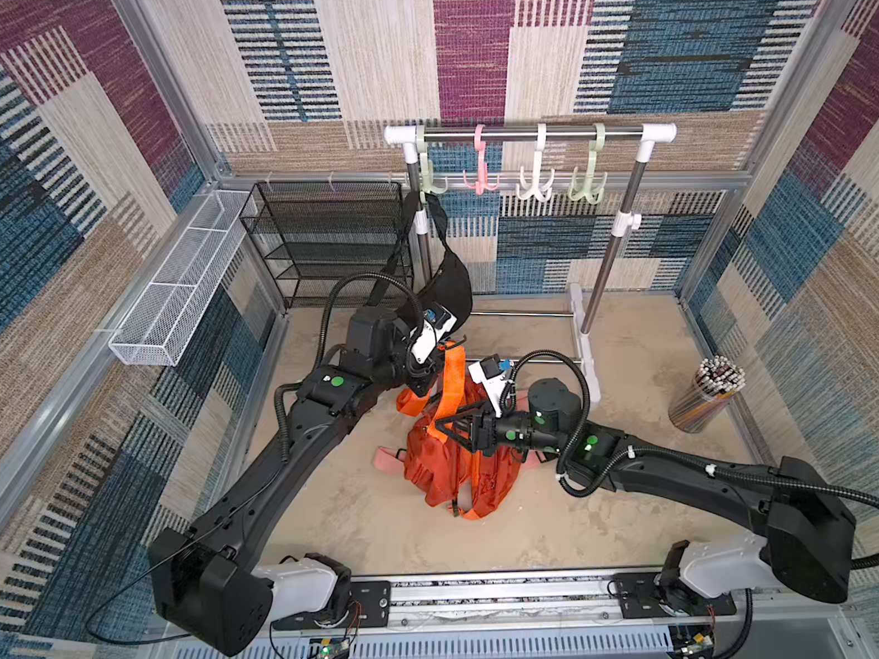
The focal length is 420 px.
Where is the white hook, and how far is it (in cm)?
(545, 188), 77.9 cm
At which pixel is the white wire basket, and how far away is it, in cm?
(213, 225), 90.7 cm
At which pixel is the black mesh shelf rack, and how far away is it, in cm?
(304, 236), 110.5 cm
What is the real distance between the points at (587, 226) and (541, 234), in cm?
11.8
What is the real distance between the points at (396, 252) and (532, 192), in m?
0.287
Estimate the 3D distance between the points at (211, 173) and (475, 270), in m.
0.665
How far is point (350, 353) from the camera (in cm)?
57.1
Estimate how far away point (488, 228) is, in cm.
109.3
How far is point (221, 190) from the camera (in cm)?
93.8
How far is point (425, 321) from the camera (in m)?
0.629
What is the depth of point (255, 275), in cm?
113.7
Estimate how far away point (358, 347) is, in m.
0.565
